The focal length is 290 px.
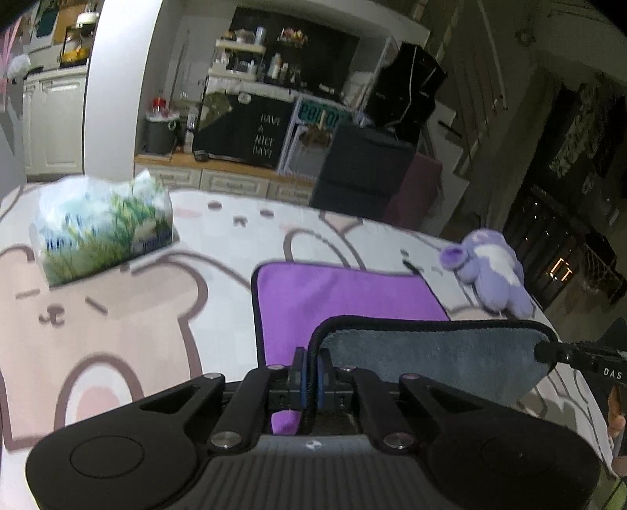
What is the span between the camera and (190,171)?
1.761 metres

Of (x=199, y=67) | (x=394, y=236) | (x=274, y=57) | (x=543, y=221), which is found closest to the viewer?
(x=394, y=236)

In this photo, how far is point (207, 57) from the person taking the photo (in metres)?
1.580

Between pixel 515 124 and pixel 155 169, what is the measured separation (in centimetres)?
338.2

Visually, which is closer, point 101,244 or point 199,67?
point 101,244

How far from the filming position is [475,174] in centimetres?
257.1

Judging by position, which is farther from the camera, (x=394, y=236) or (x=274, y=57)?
(x=274, y=57)

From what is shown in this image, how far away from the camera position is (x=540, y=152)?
2079 mm

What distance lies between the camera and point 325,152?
1864mm

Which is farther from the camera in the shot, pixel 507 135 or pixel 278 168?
pixel 507 135

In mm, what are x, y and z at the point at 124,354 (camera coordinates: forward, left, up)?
(224, 173, -63)

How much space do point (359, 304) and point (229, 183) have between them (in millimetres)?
1796

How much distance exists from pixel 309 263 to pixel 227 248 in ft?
0.375

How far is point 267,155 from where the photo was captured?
1.891 metres

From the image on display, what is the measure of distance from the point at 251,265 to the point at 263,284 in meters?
0.041

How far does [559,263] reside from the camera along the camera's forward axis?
2054 millimetres

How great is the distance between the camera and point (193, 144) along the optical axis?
5.729 ft

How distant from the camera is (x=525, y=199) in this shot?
2383 mm

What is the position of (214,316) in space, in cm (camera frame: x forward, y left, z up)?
(29.4, 10.2, -3.1)

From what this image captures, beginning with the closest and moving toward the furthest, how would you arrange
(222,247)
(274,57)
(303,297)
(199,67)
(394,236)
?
(303,297) → (222,247) → (394,236) → (274,57) → (199,67)

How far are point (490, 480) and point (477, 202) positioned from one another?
343.6cm

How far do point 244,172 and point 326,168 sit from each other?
982 mm

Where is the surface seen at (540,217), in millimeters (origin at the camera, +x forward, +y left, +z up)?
(2242, -2307, 696)
